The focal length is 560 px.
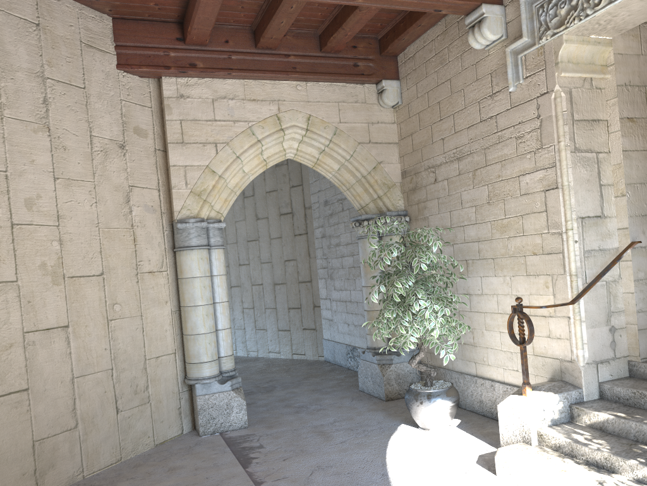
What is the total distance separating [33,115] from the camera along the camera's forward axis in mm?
3648

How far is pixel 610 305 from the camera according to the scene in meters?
3.54

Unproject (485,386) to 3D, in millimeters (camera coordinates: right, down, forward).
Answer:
(1255, 906, 4334)

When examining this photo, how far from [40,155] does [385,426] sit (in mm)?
3131

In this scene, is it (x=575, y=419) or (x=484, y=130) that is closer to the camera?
(x=575, y=419)

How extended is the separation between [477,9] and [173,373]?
3.56 metres

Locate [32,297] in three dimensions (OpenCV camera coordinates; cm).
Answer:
(-184, 18, 355)

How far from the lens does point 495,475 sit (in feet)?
10.5

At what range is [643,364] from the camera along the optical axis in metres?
3.47

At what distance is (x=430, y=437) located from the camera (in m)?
3.98

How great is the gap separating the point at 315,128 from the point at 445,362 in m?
2.44

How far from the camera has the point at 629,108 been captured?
3529 mm

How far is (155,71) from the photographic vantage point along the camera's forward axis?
443 centimetres

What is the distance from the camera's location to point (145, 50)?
4.39 m

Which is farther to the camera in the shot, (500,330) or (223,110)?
(223,110)

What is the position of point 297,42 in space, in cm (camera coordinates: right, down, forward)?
(-23, -196, 484)

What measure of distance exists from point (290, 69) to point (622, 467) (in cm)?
382

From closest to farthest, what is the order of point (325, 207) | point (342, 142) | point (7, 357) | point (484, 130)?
point (7, 357) < point (484, 130) < point (342, 142) < point (325, 207)

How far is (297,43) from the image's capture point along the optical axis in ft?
15.9

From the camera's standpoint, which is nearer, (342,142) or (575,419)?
(575,419)

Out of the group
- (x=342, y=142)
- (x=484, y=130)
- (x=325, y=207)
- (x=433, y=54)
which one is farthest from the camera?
(x=325, y=207)

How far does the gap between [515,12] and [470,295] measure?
80.7 inches

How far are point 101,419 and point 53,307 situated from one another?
87cm
